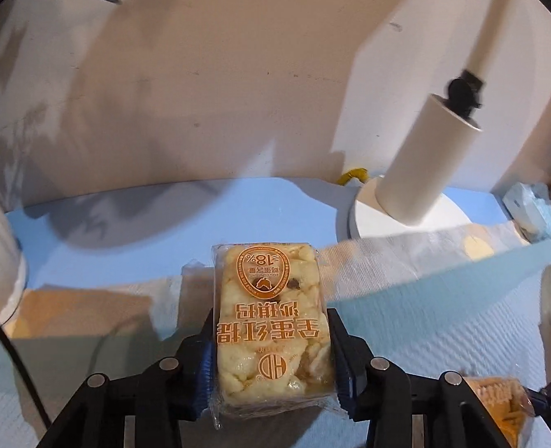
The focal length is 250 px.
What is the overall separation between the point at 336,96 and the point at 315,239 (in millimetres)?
113

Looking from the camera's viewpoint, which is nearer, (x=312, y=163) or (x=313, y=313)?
(x=313, y=313)

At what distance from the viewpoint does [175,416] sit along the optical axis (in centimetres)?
5.5

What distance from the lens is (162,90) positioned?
147 mm

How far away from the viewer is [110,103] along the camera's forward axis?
0.460 feet

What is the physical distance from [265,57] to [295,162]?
0.328 feet

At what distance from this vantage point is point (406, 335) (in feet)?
0.41

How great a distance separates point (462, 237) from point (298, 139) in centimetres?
17.1

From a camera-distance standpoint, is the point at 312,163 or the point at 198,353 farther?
the point at 312,163

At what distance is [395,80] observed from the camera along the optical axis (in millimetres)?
166

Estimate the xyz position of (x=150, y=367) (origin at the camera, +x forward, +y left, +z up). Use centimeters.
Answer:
(6.7, 4.2, -4.7)

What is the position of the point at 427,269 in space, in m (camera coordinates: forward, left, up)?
(0.150, -0.105, -0.029)

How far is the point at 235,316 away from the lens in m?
0.09

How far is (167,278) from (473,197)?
38.2cm

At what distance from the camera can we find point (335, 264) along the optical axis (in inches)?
6.16

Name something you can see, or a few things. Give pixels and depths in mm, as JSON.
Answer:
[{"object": "cake", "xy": [273, 332], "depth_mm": 90}]

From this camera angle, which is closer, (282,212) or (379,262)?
(379,262)

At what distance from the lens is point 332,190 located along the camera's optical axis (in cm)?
22.9
